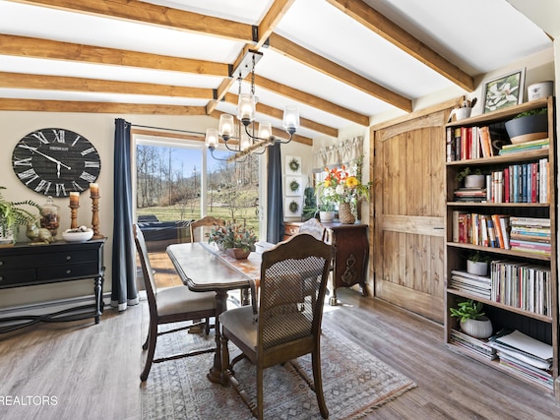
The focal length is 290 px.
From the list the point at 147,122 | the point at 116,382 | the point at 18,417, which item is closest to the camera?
the point at 18,417

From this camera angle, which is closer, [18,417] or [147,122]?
[18,417]

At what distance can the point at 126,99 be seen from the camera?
11.3 ft

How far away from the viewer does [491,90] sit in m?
2.30

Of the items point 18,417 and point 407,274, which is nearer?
point 18,417

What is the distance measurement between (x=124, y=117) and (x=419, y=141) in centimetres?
349

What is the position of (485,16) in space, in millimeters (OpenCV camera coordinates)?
(1319, -1243, 1847)

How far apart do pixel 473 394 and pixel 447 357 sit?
46 cm

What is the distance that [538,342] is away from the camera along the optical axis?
210cm

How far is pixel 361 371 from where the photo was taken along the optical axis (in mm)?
2141

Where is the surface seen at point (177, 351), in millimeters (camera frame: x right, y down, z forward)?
(-868, 1202, 2478)

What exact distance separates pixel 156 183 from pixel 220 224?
4.41 ft

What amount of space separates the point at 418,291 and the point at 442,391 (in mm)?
1343

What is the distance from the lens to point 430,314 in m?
3.01

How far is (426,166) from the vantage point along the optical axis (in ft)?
9.97

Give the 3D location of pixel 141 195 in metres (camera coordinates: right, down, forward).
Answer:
(-1.82, -0.19, 3.84)

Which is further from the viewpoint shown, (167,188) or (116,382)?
(167,188)

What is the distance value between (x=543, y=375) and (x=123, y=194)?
161 inches

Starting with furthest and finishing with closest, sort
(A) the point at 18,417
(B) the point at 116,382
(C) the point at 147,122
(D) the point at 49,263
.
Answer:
(C) the point at 147,122 > (D) the point at 49,263 > (B) the point at 116,382 > (A) the point at 18,417

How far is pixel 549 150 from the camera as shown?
186 cm

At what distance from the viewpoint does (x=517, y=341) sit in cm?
212

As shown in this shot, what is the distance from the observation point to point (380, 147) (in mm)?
3622

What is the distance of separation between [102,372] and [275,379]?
4.22 feet
